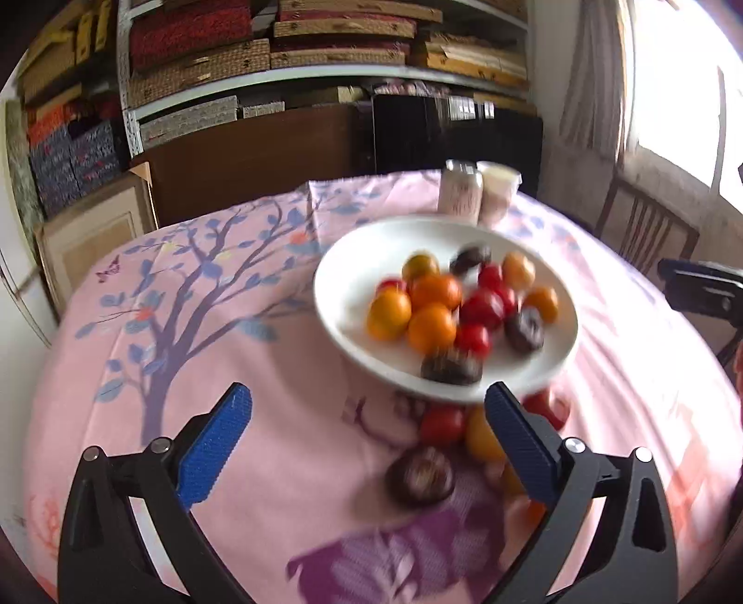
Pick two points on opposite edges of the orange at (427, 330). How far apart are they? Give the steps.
Actual span ≈ 3.7 cm
Opposite edges: (408, 340), (453, 319)
Apparent span = √((453 - 408)² + (340 - 319)²) = 50 px
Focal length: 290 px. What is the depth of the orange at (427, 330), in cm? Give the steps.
Distance = focal length × actual span / apparent span = 290 × 3.7 / 50 = 21.5 cm
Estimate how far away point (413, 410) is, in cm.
19.5
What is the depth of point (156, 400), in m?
0.187
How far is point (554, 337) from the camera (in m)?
0.220
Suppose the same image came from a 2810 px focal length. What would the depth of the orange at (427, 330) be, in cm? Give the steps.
Distance = focal length × actual span / apparent span = 2810 × 3.7 / 50 = 207.9 cm
